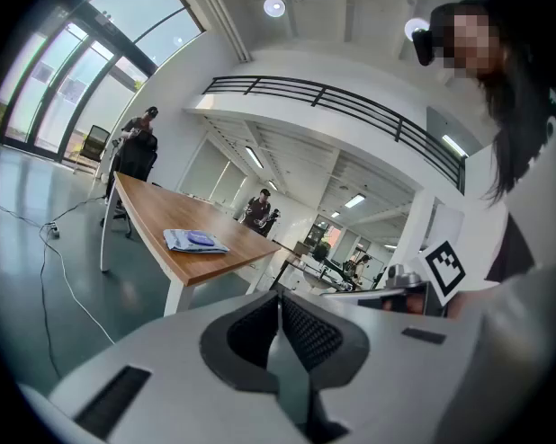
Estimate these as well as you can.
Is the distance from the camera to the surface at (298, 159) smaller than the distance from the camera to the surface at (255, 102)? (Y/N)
N.
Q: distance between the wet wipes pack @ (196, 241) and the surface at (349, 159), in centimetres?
About 274cm.
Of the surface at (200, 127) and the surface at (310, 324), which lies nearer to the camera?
The surface at (310, 324).
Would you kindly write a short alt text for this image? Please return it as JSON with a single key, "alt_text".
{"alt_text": "Fisheye view from a gripper of a bright workspace with a wooden table, several people and an upper level with a black railing"}
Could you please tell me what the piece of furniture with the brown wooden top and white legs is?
A table
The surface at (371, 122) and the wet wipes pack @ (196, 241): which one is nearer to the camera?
The wet wipes pack @ (196, 241).
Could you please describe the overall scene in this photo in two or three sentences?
This is a fisheye view of a bright, high-ceilinged indoor workspace, with a pair of dark gripper fingers in the foreground. A wooden-topped table with white legs holds a small blue and white package, and several people are around the room. There are large glass doors on the left, cables on the floor, and an upper level with a black railing.
